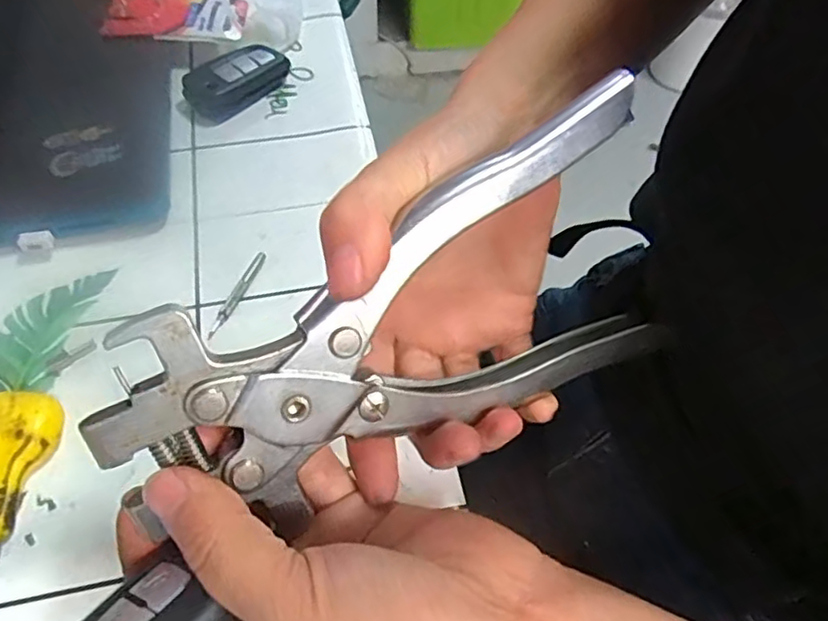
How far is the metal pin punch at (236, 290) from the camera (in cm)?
30.0
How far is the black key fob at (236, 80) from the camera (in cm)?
37.8
